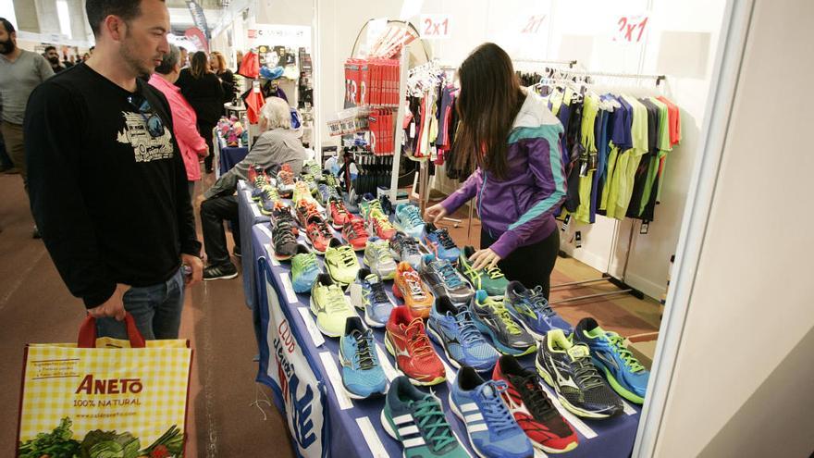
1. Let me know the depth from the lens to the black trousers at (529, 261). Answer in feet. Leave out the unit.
7.1
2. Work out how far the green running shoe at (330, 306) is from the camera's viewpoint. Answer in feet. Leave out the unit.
5.8
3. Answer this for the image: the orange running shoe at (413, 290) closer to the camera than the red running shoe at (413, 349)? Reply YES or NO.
NO
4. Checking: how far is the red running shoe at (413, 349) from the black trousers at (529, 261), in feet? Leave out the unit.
2.7
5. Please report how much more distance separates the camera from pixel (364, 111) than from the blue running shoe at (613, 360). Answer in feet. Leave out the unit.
5.1
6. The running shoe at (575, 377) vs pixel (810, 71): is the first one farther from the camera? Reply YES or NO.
YES
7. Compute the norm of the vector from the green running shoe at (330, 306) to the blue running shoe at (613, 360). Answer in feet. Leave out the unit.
2.7
